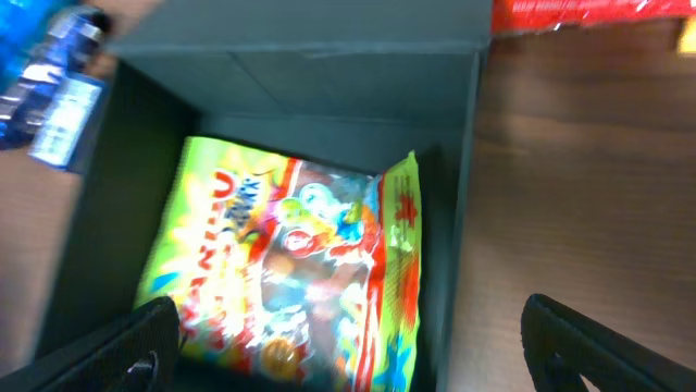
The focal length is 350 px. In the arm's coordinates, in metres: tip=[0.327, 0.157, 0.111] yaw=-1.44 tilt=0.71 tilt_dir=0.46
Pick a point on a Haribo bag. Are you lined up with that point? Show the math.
Haribo bag: at (284, 262)
Spot straight below the gripper: (392, 304)
Error right in the image ≈ -0.064 m
Error up in the image ≈ 0.021 m
Image right, in the arm's axes = (cos(yaw), sin(yaw)) = (cos(-1.44), sin(-1.44)) = (0.130, -0.991)
Image up, in the arm's axes = (-sin(yaw), cos(yaw)) = (0.991, 0.130)
Move = error right * image right + error up * image up = -0.064 * (0.130, -0.991) + 0.021 * (0.991, 0.130) = (0.012, 0.066) m
Goal = tip + move = (0.327, 0.157) + (0.012, 0.066) = (0.339, 0.223) m
Distance to move = sqrt(0.012^2 + 0.066^2) = 0.067 m
Lined up (within 0.02 m)? 0.067 >= 0.02, so no
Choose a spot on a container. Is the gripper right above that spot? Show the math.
Container: at (330, 82)
Spot straight below the gripper: (392, 304)
Error right in the image ≈ -0.026 m
Error up in the image ≈ 0.113 m
Image right, in the arm's axes = (cos(yaw), sin(yaw)) = (cos(-1.44), sin(-1.44)) = (0.130, -0.991)
Image up, in the arm's axes = (-sin(yaw), cos(yaw)) = (0.991, 0.130)
Move = error right * image right + error up * image up = -0.026 * (0.130, -0.991) + 0.113 * (0.991, 0.130) = (0.109, 0.040) m
Goal = tip + move = (0.327, 0.157) + (0.109, 0.040) = (0.436, 0.197) m
Distance to move = sqrt(0.109^2 + 0.040^2) = 0.116 m
Lined up (within 0.02 m)? 0.116 >= 0.02, so no
